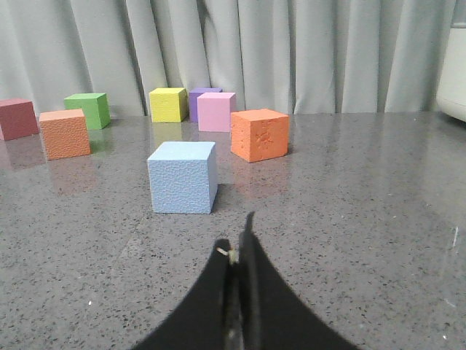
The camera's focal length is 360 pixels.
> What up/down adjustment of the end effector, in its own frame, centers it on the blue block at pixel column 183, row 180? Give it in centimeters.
It's 6.6 cm down in the gripper's frame.
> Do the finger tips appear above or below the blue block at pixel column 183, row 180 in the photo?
The finger tips appear below the blue block at pixel column 183, row 180 in the photo.
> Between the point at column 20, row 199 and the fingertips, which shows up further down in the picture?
In the picture, the fingertips appear further down.
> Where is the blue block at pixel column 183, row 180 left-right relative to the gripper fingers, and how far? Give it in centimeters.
5.1 cm left, more or less.
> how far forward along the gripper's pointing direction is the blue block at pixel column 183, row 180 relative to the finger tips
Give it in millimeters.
Approx. 228 mm.
